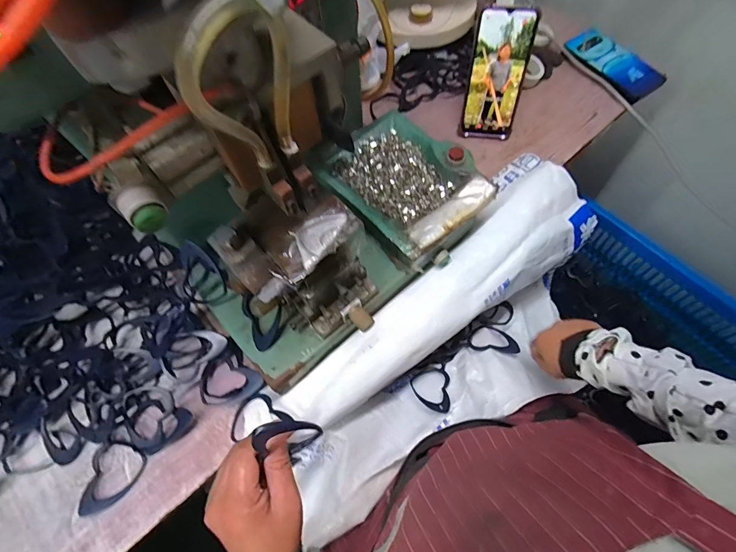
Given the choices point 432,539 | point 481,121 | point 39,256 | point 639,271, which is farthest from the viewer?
point 639,271

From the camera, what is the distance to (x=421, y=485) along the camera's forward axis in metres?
0.286

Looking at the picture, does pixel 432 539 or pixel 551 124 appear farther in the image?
pixel 551 124

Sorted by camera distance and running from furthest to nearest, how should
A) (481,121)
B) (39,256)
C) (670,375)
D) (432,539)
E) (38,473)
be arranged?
(481,121), (39,256), (38,473), (670,375), (432,539)

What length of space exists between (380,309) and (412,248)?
0.089 meters

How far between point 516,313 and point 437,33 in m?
0.482

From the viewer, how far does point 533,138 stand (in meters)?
0.607

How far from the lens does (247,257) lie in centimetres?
32.1

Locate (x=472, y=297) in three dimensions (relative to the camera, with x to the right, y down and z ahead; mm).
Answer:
(136, 28, 498)

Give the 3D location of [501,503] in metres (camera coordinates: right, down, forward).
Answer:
(0.084, 0.142, 0.241)

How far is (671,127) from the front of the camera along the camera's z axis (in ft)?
3.290

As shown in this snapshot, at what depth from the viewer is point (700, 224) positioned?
1.142m

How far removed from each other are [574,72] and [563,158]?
0.630 feet

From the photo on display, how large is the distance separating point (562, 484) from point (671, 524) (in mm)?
53

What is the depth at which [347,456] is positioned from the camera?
48.3cm

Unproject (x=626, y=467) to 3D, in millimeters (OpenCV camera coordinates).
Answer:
(150, 112, 224)

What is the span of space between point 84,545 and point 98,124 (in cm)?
42.0

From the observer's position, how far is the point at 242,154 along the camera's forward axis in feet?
0.779

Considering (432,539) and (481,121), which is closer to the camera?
(432,539)

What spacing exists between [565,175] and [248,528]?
55.8cm

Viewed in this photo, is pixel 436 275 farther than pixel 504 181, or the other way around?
pixel 504 181

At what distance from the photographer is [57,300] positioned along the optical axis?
46.9cm

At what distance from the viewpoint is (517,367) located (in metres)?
0.536
